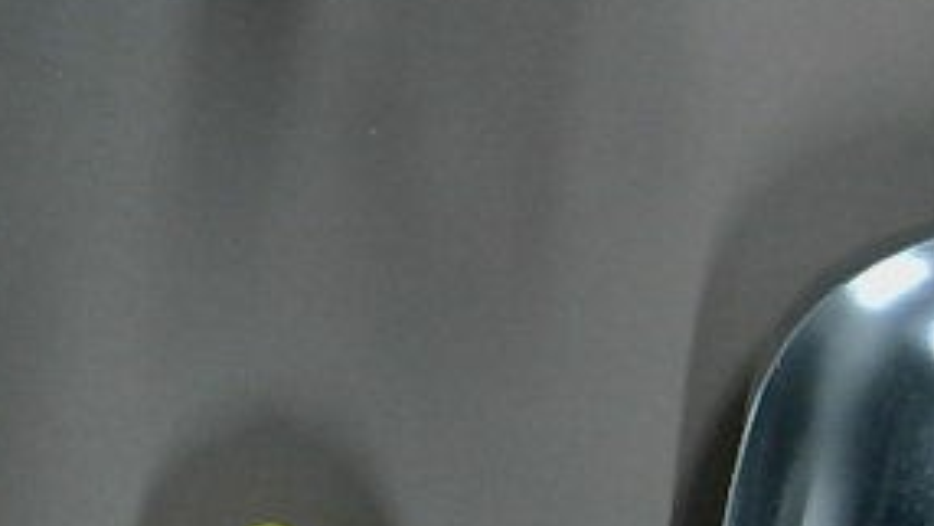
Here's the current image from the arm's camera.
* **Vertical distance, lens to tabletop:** 341 mm
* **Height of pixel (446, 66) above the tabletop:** 0 mm
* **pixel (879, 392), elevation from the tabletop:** 31 mm
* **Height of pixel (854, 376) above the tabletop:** 33 mm
